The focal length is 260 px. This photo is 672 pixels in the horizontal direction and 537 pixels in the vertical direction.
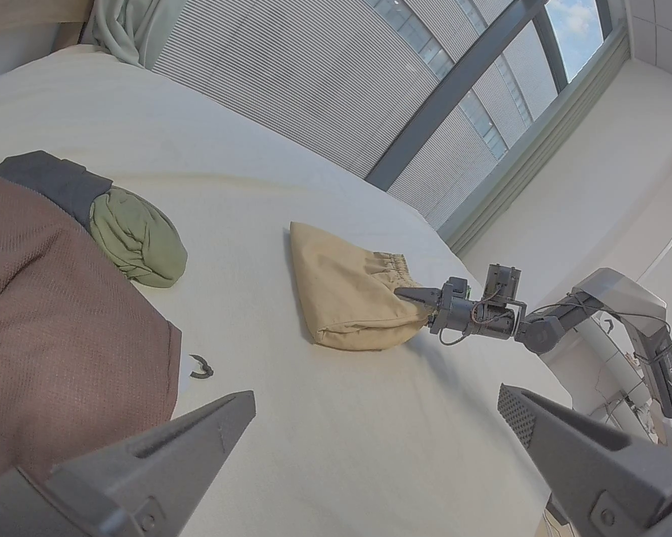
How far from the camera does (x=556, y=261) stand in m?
1.570

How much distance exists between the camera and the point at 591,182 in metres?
1.371

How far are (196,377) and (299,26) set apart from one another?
1.292m

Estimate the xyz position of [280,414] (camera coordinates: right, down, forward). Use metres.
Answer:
(-0.058, 0.144, 0.239)

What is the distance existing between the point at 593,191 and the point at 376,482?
2.372 meters

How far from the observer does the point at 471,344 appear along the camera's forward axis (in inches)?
23.67

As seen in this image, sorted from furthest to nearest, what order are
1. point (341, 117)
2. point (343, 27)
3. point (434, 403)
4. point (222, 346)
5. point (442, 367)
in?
point (341, 117) → point (343, 27) → point (442, 367) → point (434, 403) → point (222, 346)

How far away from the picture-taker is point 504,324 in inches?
14.67

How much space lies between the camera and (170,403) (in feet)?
0.578

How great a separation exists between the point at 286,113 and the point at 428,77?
0.815 metres

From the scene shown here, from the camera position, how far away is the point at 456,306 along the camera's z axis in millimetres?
388

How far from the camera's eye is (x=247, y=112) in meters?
1.069

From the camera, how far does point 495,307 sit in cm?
37.9

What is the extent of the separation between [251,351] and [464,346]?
509 mm

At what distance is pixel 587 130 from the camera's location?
1.370 metres

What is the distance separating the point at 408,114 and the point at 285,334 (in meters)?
1.481

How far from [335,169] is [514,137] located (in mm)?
1536

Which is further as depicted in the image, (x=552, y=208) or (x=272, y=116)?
(x=552, y=208)

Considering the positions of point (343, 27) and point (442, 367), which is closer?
point (442, 367)

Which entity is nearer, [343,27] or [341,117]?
[343,27]

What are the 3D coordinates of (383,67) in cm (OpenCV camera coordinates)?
(20.9, -101.5, 109.1)

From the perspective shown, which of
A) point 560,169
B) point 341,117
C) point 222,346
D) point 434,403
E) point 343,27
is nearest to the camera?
point 222,346

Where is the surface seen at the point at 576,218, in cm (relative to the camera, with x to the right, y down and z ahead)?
(182.2, -38.6, 146.7)
